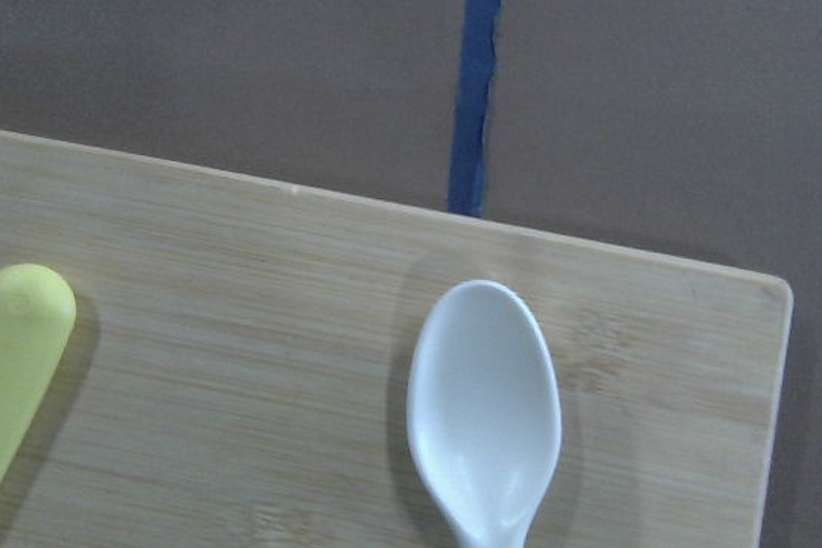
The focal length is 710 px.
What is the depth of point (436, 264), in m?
0.166
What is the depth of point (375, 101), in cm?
18.6
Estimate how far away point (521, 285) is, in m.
0.165
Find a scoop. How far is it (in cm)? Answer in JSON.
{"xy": [481, 399], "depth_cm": 15.5}
